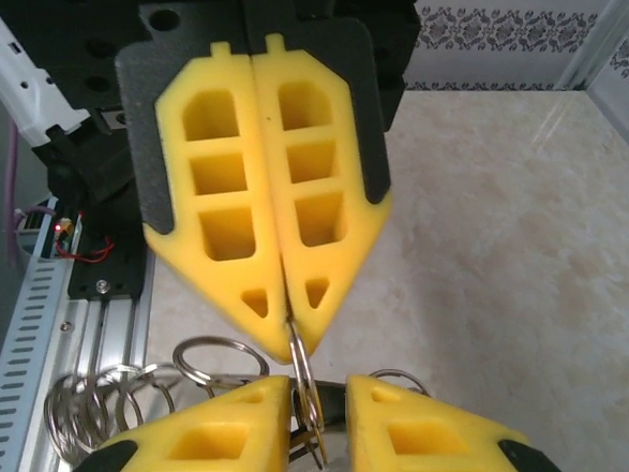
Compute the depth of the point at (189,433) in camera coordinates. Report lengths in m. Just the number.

0.07

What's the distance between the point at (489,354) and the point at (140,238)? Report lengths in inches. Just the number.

15

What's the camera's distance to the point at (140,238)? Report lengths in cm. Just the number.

46

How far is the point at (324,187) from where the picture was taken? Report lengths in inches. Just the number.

3

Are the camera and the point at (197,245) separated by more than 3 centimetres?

yes

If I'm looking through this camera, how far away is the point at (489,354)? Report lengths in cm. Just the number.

43

